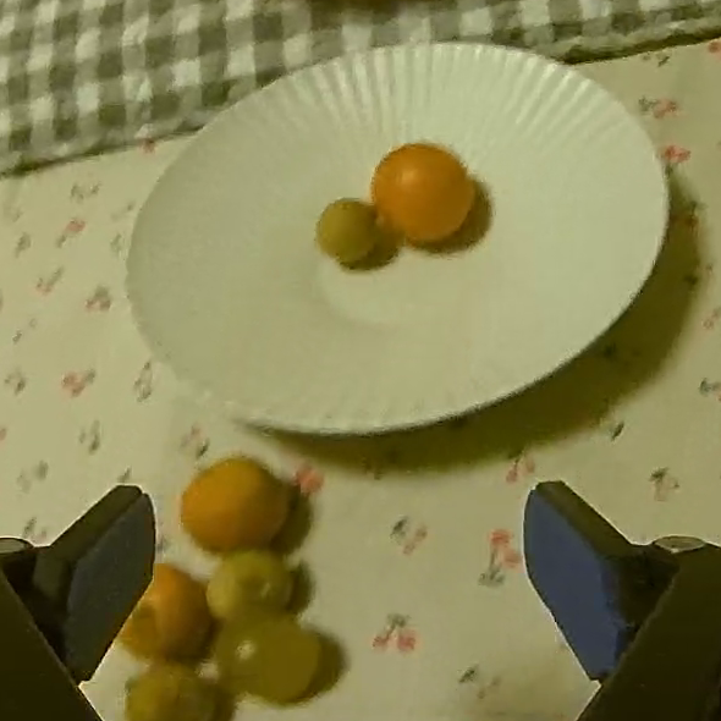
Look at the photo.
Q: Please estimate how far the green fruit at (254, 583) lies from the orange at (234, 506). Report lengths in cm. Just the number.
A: 2.7
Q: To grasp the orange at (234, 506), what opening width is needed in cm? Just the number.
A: 3.3
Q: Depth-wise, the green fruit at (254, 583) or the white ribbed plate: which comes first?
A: green fruit
